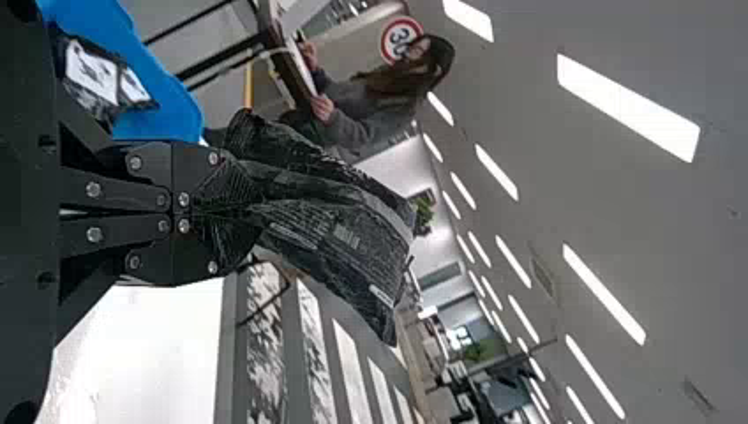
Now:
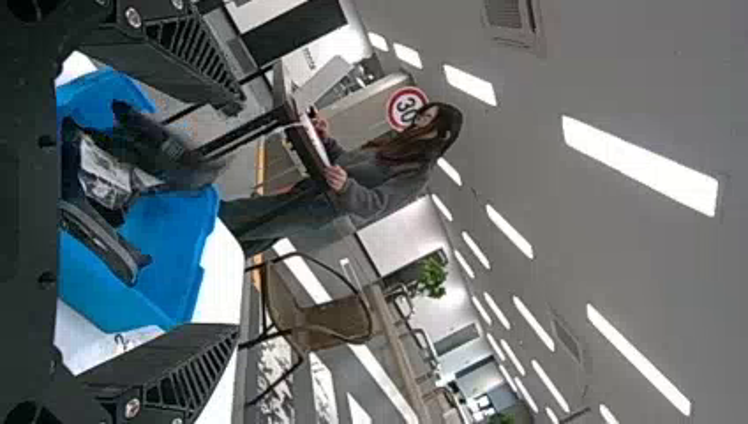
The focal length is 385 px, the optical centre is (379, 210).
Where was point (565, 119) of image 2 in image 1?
[560, 57]
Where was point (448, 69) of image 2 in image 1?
[447, 0]
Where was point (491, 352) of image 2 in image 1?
[472, 288]
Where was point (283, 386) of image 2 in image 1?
[271, 308]
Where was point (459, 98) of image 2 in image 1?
[456, 31]
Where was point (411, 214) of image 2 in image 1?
[402, 154]
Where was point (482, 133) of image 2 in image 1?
[477, 71]
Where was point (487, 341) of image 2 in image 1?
[469, 278]
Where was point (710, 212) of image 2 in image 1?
[688, 158]
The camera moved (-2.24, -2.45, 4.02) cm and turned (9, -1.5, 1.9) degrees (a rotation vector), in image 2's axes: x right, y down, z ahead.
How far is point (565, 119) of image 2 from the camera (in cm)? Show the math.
Match in image 1: (560, 57)
Lens distortion: small
Corrected for the turn = (560, 57) rotated by (-9, 1.5, -1.9) degrees = (559, 116)
Disparity in x = 559 − 565 = -6 px, too small to triangulate
Depth ≈ 304.5 cm
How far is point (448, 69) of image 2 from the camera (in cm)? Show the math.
Match in image 1: (447, 0)
Lens distortion: small
Corrected for the turn = (447, 0) rotated by (-9, 1.5, -1.9) degrees = (447, 70)
Disparity in x = 447 − 448 = -1 px, too small to triangulate
Depth ≈ 496.6 cm
